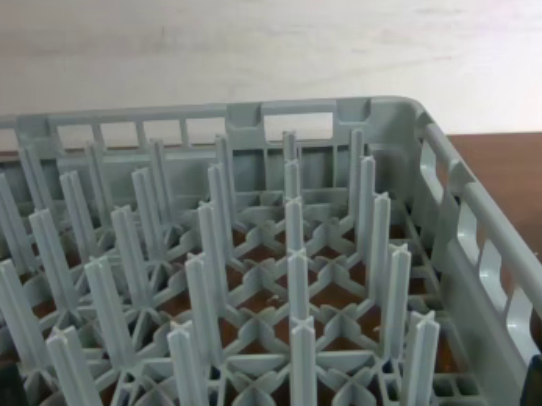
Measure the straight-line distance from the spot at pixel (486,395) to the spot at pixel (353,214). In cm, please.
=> It comes to 18.7 cm.
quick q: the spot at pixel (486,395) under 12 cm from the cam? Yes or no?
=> No
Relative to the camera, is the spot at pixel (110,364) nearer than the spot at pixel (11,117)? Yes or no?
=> Yes
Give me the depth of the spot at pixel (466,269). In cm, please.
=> It's about 29.4 cm away.
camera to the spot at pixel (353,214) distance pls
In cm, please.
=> Maybe 42.1 cm.
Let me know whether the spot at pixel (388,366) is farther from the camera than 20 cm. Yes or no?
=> Yes
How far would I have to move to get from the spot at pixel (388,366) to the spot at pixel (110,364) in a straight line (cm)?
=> It's about 16.3 cm.
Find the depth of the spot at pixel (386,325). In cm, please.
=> 28.4 cm.
